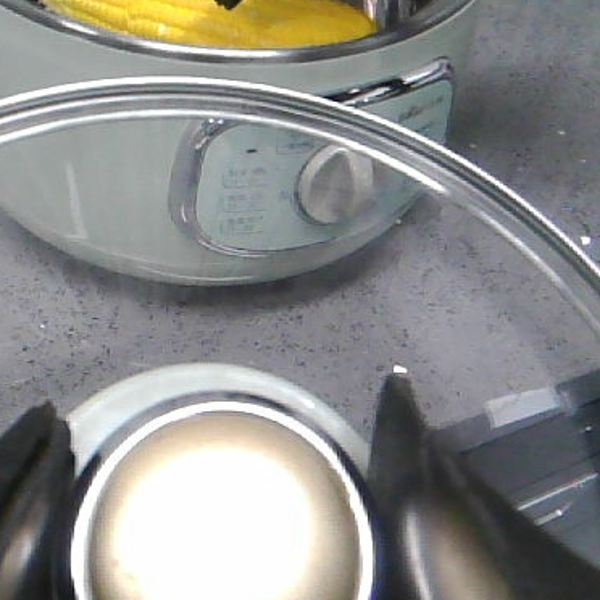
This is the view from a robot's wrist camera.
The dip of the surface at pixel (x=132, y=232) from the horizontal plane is 87°.
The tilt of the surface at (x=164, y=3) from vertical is 70°.
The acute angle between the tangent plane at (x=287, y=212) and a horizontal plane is 87°.
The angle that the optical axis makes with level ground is 50°.
